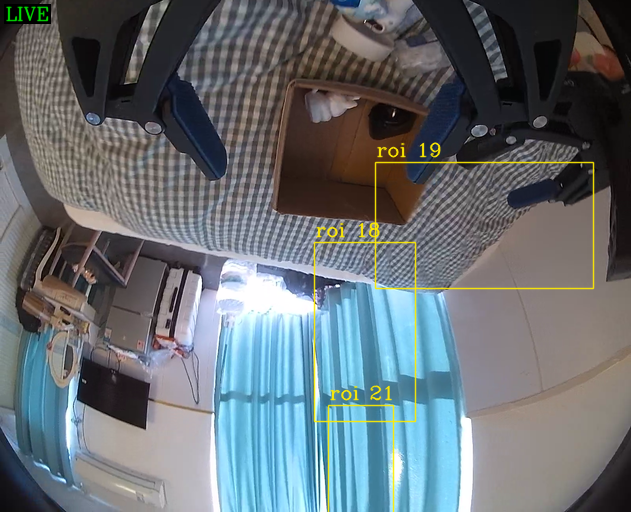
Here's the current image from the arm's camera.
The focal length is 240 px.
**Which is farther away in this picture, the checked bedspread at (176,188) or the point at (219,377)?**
The point at (219,377).

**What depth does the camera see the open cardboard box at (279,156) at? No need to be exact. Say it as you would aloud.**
Eleven inches.

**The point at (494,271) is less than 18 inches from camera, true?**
No.

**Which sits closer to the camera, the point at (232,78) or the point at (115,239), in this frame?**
The point at (232,78).

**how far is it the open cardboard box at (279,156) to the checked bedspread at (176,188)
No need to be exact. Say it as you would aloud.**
Eight inches.

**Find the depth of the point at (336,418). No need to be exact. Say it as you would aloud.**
Fifty-nine inches.

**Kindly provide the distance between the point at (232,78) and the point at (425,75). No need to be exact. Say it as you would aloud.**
Eleven inches.

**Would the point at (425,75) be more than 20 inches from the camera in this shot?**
No.

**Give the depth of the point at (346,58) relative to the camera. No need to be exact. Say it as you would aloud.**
Eleven inches.

